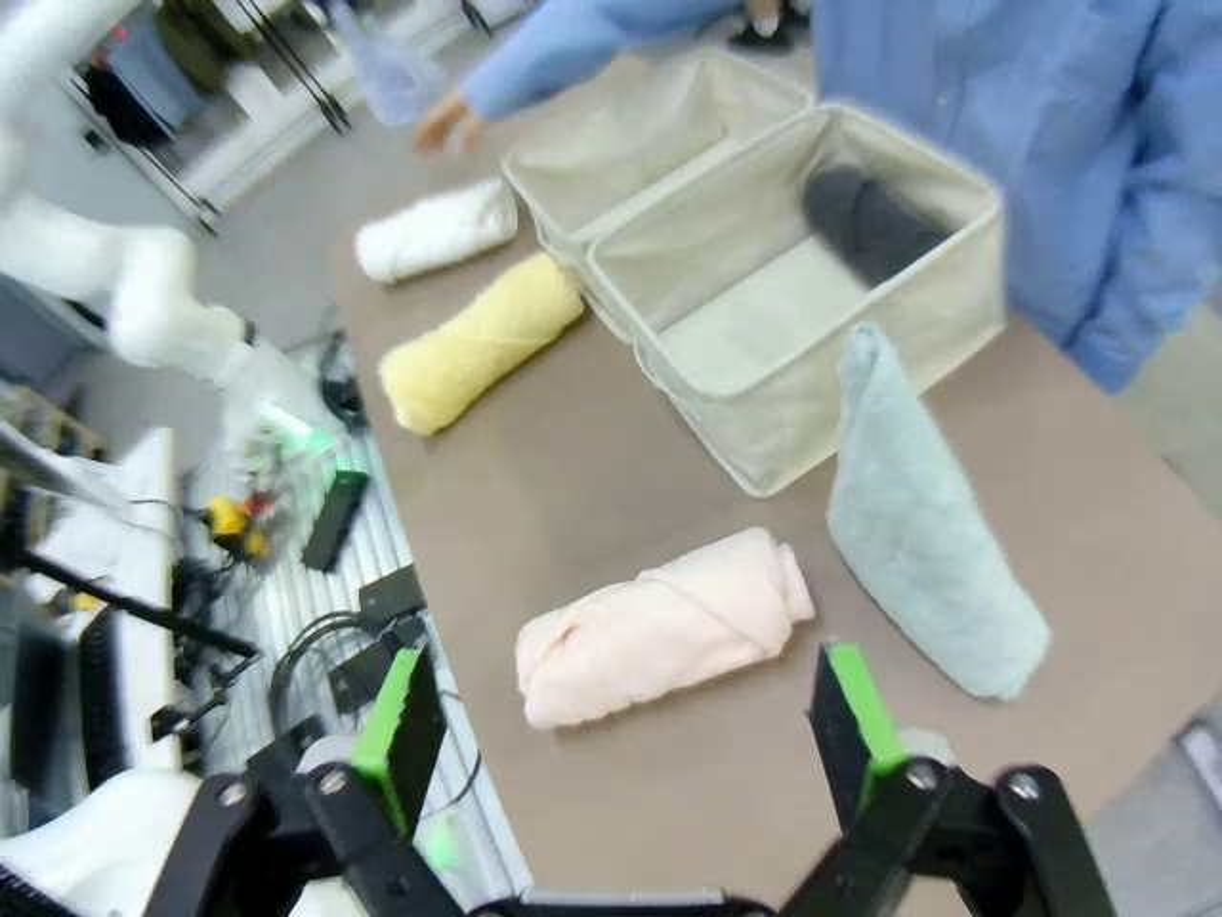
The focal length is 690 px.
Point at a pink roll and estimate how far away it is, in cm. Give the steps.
Location: (715, 612)
Endpoints: (521, 687), (802, 577)
Span in the image = sqrt((802 - 521)**2 + (687 - 577)**2) = 302 px
Actual span ~ 21.1 cm
Depth = focal length * actual span / span in the image = 690 * 21.1 / 302 = 48.2 cm
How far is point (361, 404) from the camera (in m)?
1.01
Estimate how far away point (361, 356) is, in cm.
85.2
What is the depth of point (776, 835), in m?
0.43
